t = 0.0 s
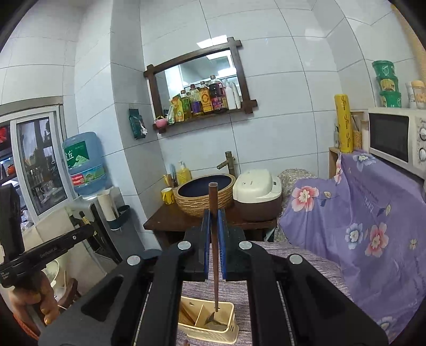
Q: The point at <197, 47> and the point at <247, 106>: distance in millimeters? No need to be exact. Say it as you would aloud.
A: Five hundred ninety-four millimetres
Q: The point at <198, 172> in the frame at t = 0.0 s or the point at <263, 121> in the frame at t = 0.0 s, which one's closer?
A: The point at <263, 121> in the frame at t = 0.0 s
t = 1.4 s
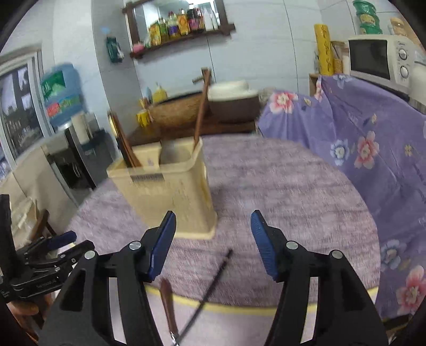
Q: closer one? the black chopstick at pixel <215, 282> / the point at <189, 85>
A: The black chopstick at pixel <215, 282>
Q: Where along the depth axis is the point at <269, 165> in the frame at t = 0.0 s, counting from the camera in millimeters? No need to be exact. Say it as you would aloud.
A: One thousand one hundred seven millimetres
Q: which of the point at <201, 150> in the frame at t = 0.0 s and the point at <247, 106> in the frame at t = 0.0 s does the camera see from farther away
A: The point at <201, 150> in the frame at t = 0.0 s
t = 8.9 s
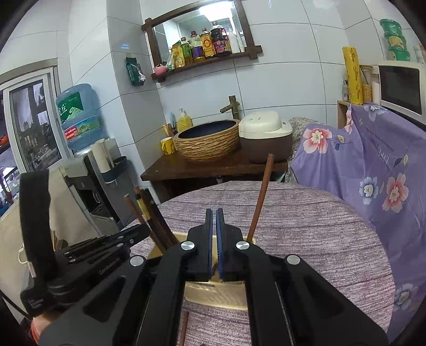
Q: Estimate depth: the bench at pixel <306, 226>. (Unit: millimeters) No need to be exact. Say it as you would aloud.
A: Three hundred thirty-seven millimetres
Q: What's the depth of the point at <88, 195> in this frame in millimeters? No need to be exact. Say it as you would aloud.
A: Eight hundred thirty-seven millimetres
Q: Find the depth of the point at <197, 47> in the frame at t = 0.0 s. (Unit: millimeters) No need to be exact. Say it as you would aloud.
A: Nine hundred forty-five millimetres
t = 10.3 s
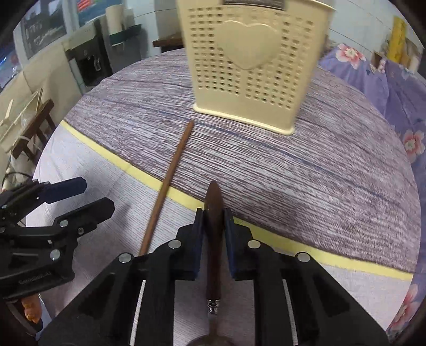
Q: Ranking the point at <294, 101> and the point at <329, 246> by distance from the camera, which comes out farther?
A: The point at <294, 101>
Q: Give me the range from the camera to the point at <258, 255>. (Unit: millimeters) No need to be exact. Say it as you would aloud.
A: Seventy millimetres
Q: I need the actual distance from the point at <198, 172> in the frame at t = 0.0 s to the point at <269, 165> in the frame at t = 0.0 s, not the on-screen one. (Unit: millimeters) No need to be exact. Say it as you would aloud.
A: Five hundred twenty-eight millimetres
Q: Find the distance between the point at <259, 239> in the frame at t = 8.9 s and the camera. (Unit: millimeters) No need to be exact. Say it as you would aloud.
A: Three hundred fifty-two millimetres
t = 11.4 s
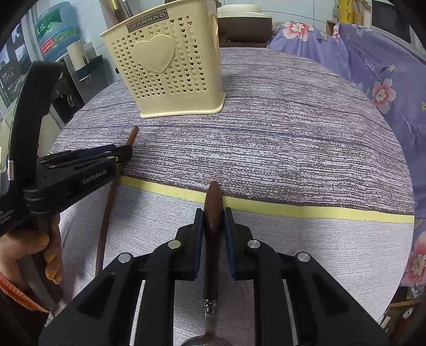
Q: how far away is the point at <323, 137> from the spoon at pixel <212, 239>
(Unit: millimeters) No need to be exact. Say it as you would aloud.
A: One hundred sixty-four millimetres
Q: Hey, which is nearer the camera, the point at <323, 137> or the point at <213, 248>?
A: The point at <213, 248>
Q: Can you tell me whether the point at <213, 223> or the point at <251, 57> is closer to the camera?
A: The point at <213, 223>
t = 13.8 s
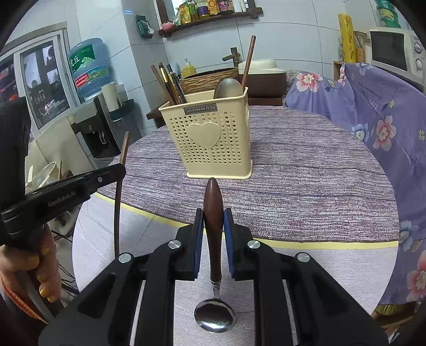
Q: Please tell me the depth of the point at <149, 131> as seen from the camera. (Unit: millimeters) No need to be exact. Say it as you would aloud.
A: One thousand seventy-three millimetres
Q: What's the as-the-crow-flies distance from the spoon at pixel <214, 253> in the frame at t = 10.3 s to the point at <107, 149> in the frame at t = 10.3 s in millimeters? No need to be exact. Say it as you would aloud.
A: One hundred seventy-six millimetres
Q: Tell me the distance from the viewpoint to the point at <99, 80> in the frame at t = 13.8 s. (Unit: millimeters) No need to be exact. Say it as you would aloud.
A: Six hundred ninety-six millimetres
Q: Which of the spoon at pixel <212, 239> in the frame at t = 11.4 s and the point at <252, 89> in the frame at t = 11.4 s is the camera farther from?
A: The point at <252, 89> in the frame at t = 11.4 s
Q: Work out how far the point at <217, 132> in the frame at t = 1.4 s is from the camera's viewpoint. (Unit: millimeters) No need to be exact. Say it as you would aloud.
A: Seven hundred thirty-seven millimetres
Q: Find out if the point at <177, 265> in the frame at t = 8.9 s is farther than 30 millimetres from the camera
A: Yes
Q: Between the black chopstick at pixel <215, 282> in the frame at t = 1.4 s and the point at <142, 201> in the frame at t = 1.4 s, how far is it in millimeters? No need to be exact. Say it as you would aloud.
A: One hundred sixty-three millimetres
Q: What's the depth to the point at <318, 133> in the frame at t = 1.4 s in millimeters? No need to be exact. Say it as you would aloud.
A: Six hundred thirty-two millimetres
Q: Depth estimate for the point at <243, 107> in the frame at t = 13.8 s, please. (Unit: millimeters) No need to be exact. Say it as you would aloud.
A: Two hundred fourteen millimetres
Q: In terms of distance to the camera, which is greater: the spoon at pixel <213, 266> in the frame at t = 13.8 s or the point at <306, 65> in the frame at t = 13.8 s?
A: The point at <306, 65> in the frame at t = 13.8 s
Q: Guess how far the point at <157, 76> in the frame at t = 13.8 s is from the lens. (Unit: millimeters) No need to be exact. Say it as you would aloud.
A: Two hundred fifty-four millimetres
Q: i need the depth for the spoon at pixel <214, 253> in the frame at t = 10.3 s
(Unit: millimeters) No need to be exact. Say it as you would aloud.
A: One hundred six millimetres
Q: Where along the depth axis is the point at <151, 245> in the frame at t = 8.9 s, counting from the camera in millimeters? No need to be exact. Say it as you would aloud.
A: Four hundred four millimetres
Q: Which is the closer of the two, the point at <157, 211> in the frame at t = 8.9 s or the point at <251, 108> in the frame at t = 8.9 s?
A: The point at <157, 211> in the frame at t = 8.9 s
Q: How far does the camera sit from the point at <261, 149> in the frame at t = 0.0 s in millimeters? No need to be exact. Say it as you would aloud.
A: One thousand eighty-nine millimetres
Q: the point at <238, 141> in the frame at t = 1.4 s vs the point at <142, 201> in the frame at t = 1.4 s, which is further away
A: The point at <238, 141> in the frame at t = 1.4 s
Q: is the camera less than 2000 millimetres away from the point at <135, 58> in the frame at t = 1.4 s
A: Yes
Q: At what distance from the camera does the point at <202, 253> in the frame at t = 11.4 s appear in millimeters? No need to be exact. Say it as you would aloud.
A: One hundred thirteen millimetres
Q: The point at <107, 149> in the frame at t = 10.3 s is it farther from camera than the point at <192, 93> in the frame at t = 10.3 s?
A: No
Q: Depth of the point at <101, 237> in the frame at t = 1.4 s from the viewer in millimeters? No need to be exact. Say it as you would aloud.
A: Two hundred ninety-seven millimetres
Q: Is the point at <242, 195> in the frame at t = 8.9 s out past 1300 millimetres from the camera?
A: No
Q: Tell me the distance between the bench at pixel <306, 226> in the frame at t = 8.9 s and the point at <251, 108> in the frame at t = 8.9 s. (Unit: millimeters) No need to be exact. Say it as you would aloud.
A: Eight hundred sixty-seven millimetres
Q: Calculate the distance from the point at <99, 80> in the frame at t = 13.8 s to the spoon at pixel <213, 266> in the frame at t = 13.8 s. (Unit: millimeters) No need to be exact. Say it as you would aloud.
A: One thousand one hundred six millimetres
